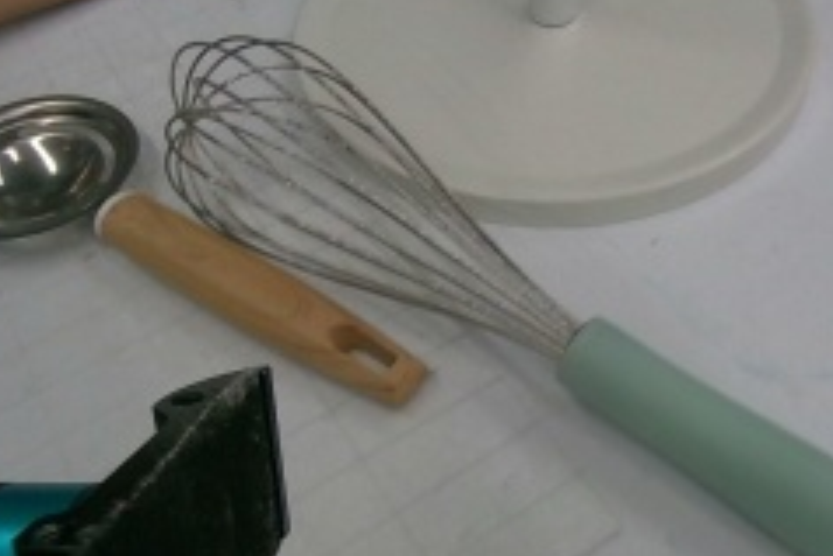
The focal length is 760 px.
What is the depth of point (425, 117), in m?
0.276
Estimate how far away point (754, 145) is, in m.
0.263
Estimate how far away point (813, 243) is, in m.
0.253
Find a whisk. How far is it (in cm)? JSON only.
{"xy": [295, 173], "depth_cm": 27.7}
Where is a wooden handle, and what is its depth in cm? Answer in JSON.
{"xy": [190, 257], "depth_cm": 23.3}
